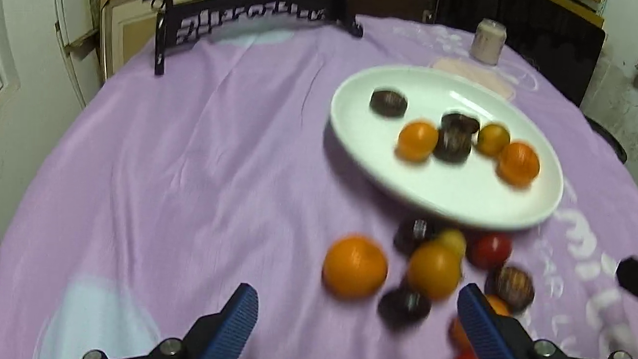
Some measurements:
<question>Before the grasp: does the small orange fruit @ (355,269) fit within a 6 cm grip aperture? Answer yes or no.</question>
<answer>Yes</answer>
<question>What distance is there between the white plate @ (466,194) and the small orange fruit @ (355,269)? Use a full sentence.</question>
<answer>Taking depth into account, the white plate @ (466,194) and the small orange fruit @ (355,269) are 143 mm apart.</answer>
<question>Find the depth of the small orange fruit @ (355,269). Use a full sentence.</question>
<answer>The distance from the camera to the small orange fruit @ (355,269) is 173 mm.</answer>
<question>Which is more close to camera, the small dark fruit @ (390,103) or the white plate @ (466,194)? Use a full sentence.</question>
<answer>Of the small dark fruit @ (390,103) and the white plate @ (466,194), the one in front from the camera's view is the white plate.</answer>
